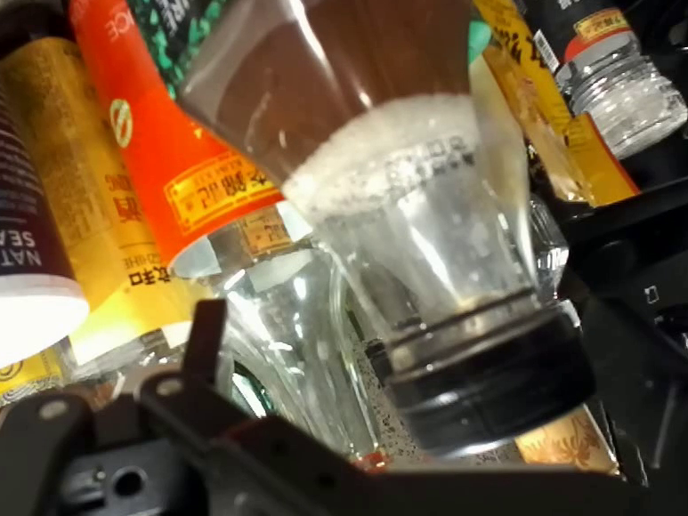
Q1. checking depth order, the black-lidded brown bottle at pixel [377, 117] or the surface at [173, 455] nearer the camera?
A1. The surface at [173, 455], it seems.

Q2. checking depth order, the surface at [198, 93] or the surface at [79, 142] nearer the camera?
A2. The surface at [198, 93], it seems.

Q3. checking depth order, the surface at [434, 113] or the surface at [69, 125] nearer the camera?
A3. The surface at [434, 113], it seems.

Q4. checking depth order, the surface at [550, 47] or the surface at [666, 366] nearer the camera?
A4. The surface at [666, 366], it seems.

Q5. Estimate the real-world distance between the surface at [550, 47] and the black-lidded brown bottle at pixel [377, 117].
A5. That's roughly 268 mm.

Q6. Taking depth into account, what's the distance between the surface at [173, 455] and the surface at [666, 366]?
A6. Around 96 mm.

